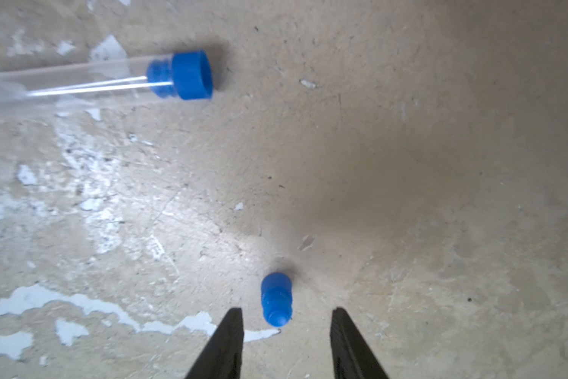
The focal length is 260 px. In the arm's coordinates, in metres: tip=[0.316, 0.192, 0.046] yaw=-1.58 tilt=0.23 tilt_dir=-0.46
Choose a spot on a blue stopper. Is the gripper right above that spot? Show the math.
Blue stopper: at (276, 287)
Spot straight below the gripper: (280, 265)
Error right in the image ≈ -0.003 m
Error up in the image ≈ -0.006 m
Image right, in the arm's axes = (cos(yaw), sin(yaw)) = (cos(-1.58), sin(-1.58)) = (-0.009, -1.000)
Image up, in the arm's axes = (-sin(yaw), cos(yaw)) = (1.000, -0.009)
Move = error right × image right + error up × image up = -0.003 × (-0.009, -1.000) + (-0.006) × (1.000, -0.009) = (-0.006, 0.003) m
Target = tip + move = (0.316, 0.192) + (-0.006, 0.003) = (0.310, 0.195) m
Length of the move = √((-0.006)² + 0.003²) = 0.007 m
Lined up (within 0.02 m)? 0.007 < 0.02, so yes
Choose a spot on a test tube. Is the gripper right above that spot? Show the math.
Test tube: at (38, 91)
Spot straight below the gripper: (280, 265)
Error right in the image ≈ -0.095 m
Error up in the image ≈ 0.078 m
Image right, in the arm's axes = (cos(yaw), sin(yaw)) = (cos(-1.58), sin(-1.58)) = (-0.009, -1.000)
Image up, in the arm's axes = (-sin(yaw), cos(yaw)) = (1.000, -0.009)
Move = error right × image right + error up × image up = -0.095 × (-0.009, -1.000) + 0.078 × (1.000, -0.009) = (0.079, 0.094) m
Target = tip + move = (0.316, 0.192) + (0.079, 0.094) = (0.395, 0.286) m
Length of the move = √(0.079² + 0.094²) = 0.123 m
Lined up (within 0.02 m)? 0.123 ≥ 0.02, so no
